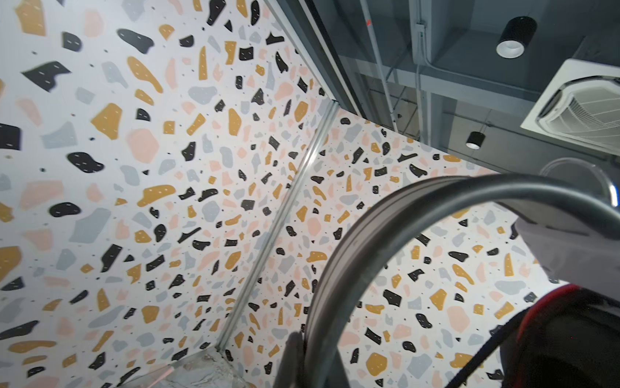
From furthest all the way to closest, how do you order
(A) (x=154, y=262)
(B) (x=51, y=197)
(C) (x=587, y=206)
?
1. (A) (x=154, y=262)
2. (B) (x=51, y=197)
3. (C) (x=587, y=206)

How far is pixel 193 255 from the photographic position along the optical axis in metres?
0.67

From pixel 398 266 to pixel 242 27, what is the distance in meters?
0.71

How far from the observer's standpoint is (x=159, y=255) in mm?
589

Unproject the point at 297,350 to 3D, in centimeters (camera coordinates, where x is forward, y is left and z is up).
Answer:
(7.4, 0.4, -4.5)

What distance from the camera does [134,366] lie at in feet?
2.13

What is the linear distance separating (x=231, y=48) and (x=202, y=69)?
0.263 feet

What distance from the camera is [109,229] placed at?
480mm

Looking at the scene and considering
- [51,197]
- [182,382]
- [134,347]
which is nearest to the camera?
[51,197]

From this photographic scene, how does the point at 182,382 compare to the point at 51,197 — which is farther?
the point at 182,382

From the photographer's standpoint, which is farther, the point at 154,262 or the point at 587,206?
the point at 154,262

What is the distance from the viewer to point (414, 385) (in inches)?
25.99

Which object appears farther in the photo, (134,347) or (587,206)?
(134,347)

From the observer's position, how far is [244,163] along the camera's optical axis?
692 millimetres

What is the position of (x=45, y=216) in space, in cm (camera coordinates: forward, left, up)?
(39.8, 41.9, -3.4)

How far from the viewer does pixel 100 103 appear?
0.40m

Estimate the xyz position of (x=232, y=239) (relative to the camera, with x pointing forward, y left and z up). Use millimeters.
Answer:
(767, 240, -135)

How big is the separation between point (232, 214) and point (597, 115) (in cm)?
253.4

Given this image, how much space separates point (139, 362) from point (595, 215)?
0.91m

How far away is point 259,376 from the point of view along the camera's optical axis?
2.760 ft

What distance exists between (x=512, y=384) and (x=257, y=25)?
26.38 inches

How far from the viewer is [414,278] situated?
727 millimetres

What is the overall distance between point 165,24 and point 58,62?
0.534ft
